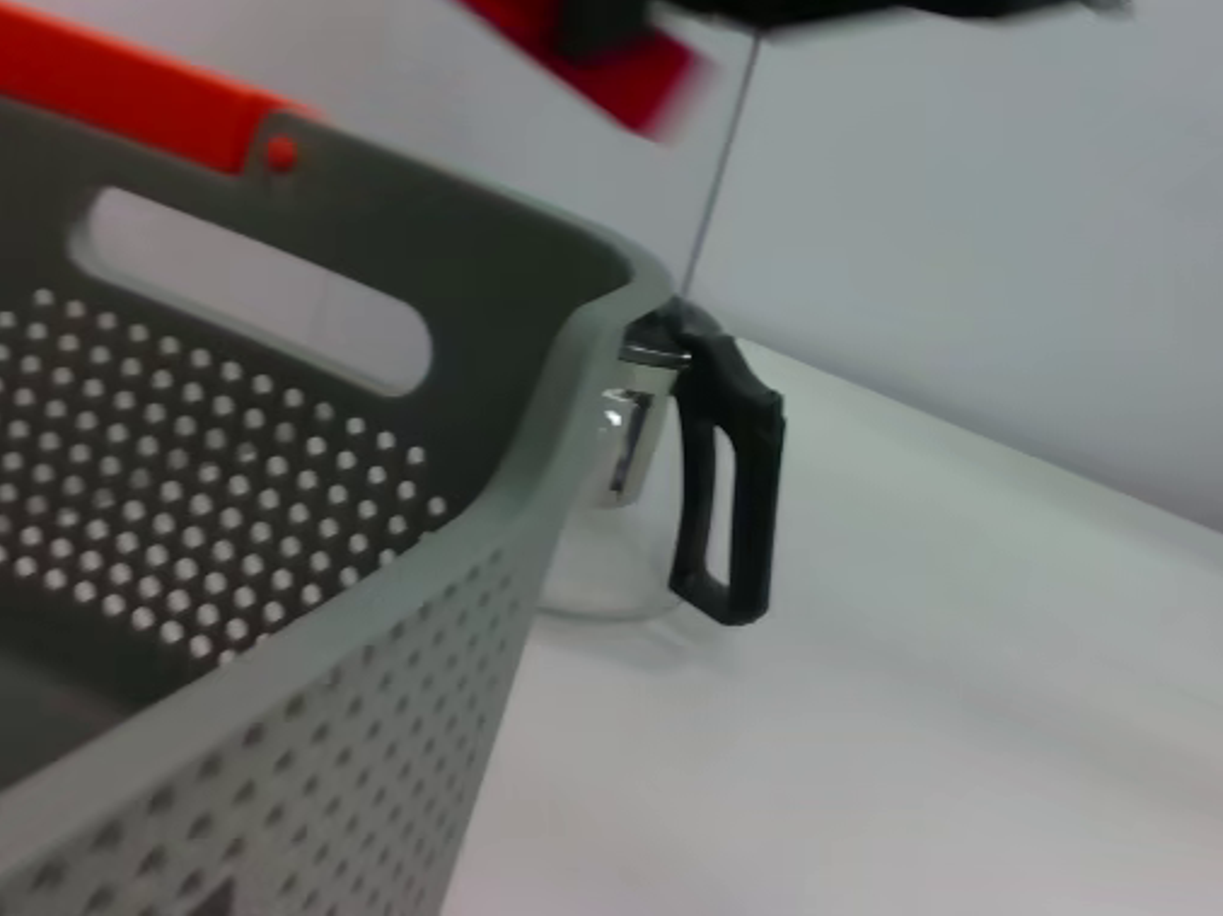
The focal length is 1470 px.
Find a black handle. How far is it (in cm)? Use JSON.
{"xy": [719, 395], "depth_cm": 54.6}
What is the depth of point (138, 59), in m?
0.39
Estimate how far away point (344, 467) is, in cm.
39.6
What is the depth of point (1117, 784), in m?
0.58
